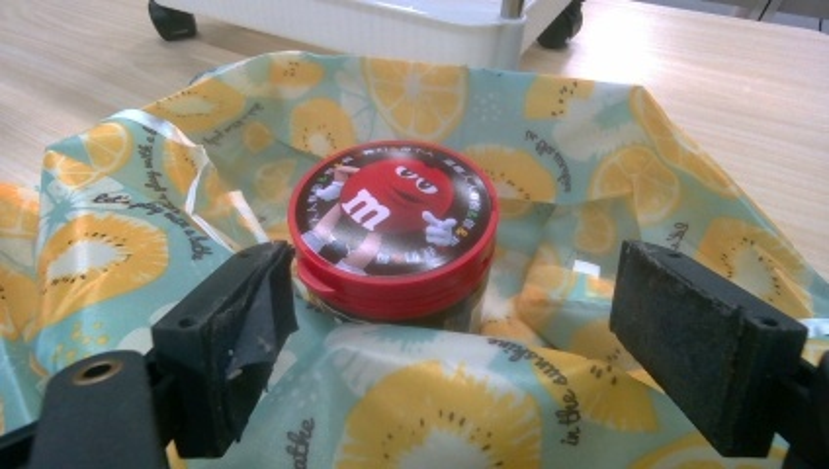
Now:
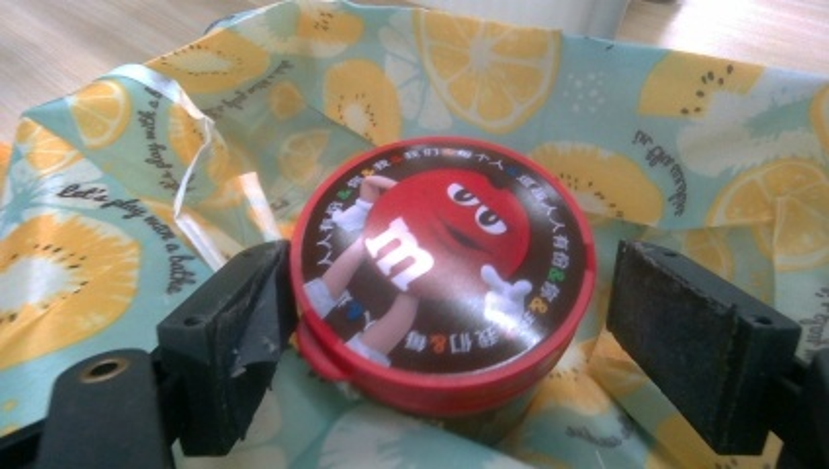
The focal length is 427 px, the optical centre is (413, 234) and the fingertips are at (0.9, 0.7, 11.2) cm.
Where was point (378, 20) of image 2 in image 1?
[334, 66]
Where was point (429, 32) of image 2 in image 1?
[373, 72]
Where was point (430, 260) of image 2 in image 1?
[387, 211]
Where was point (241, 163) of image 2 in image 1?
[222, 188]
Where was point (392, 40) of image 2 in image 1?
[345, 80]
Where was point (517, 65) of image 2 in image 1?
[439, 92]
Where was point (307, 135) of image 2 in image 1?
[277, 164]
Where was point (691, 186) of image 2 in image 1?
[571, 169]
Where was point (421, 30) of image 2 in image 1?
[367, 71]
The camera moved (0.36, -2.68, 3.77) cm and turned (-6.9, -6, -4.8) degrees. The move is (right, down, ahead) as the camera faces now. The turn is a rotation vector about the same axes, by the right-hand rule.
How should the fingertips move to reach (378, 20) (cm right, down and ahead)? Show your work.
Match in image 1: (334, 66)
Lens distortion: small
Corrected for the turn = (334, 66) rotated by (6.9, 6, 4.8) degrees = (393, 1)
Disparity in y = 1 - 20 = -19 px
Pixels from centre = 1 - 234 = -233 px
Depth = (focal length * move down - pixels from centre * move ahead) / disparity = (427 * (-2.68) - (-233) * 3.77) / (-19) = (-1144.36 - (-878.41)) / (-19) = -265.95 / (-19) = 14.0 cm
Right of the camera = (x - centre x) * depth / focal length = (378 - 413) * 14.0 / 427 = -1.1 cm
Down from the camera = (y - centre y) * depth / focal length = (20 - 234) * 14.0 / 427 = -7.0 cm
Offset = (right, down, depth) - fingertips = (-1.1, -7.0, 14.0) - (0.9, 0.7, 11.2) = (-2.0, -7.7, 2.8) cm
Would closing now pinch that exact spot? no
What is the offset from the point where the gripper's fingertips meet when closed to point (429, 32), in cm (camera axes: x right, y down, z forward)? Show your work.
Match in image 1: (373, 72)
Lens distortion: small
Corrected for the turn = (373, 72) rotated by (6.9, 6, 4.8) degrees = (433, 10)
Disparity in y = 10 - 32 = -22 px
Pixels from centre = 10 - 234 = -224 px
Depth = (focal length * move down - pixels from centre * move ahead) / disparity = (427 * (-2.68) - (-224) * 3.77) / (-22) = (-1144.36 - (-844.48)) / (-22) = -299.88 / (-22) = 13.6 cm
Right of the camera = (x - centre x) * depth / focal length = (429 - 413) * 13.6 / 427 = 0.5 cm
Down from the camera = (y - centre y) * depth / focal length = (32 - 234) * 13.6 / 427 = -6.4 cm
Offset = (right, down, depth) - fingertips = (0.5, -6.4, 13.6) - (0.9, 0.7, 11.2) = (-0.4, -7.1, 2.4) cm
Would closing now pinch that exact spot? no
